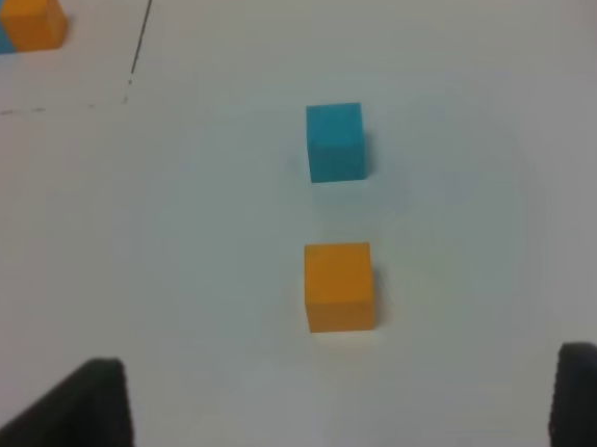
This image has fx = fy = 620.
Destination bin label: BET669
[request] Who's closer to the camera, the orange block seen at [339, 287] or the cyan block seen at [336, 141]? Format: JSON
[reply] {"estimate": "orange block"}
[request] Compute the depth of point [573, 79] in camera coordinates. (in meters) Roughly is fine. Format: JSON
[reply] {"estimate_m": 0.51}
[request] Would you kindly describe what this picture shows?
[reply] Teal and orange blocks sit on a pale, smooth surface with thin dark lines at the upper left, and dark gripper fingers show at the lower edges.
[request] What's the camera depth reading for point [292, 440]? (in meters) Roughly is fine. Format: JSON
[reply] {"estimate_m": 0.34}
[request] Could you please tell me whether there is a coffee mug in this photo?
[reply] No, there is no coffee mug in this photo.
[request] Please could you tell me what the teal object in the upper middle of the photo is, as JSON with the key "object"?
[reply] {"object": "block"}
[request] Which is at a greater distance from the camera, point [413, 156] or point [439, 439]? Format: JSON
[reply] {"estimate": "point [413, 156]"}
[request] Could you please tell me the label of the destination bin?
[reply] The label is BET669.
